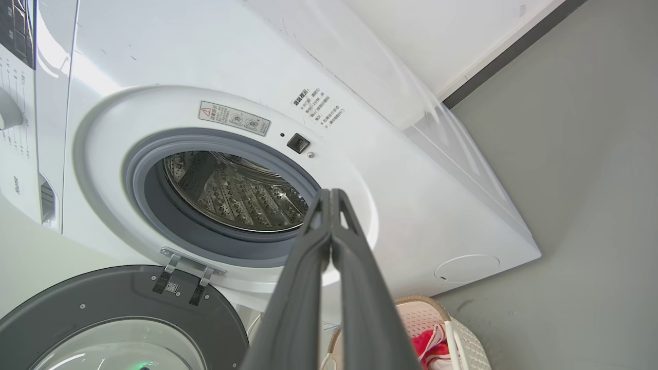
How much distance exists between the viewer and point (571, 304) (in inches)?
15.25

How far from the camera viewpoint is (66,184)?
37.8cm

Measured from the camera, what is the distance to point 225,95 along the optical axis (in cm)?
27.8

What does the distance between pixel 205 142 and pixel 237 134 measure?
45mm

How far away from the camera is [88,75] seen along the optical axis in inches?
10.04

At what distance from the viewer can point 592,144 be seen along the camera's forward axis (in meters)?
0.470

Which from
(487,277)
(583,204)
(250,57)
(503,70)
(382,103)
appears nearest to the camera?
(250,57)

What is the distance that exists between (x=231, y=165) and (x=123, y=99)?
0.567m

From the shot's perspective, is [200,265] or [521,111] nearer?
[200,265]

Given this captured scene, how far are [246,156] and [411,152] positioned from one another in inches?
8.22

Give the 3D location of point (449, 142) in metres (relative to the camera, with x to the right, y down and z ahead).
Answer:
(0.213, -0.068, 0.439)

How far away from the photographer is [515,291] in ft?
1.510

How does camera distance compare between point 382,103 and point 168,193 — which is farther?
point 168,193

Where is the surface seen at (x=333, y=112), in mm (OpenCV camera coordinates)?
(6, -72, 264)

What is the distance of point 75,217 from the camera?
436mm

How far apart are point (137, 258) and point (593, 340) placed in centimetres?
82.2

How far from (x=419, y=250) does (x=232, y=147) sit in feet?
1.106

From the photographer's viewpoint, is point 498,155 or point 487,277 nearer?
point 487,277

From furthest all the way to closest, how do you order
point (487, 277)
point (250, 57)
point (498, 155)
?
point (498, 155) → point (487, 277) → point (250, 57)

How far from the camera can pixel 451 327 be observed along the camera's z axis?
37.7cm

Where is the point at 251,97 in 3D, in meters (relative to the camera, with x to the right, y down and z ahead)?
(-0.078, -0.086, 0.258)

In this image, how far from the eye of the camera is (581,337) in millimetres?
358

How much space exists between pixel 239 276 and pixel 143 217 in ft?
0.797
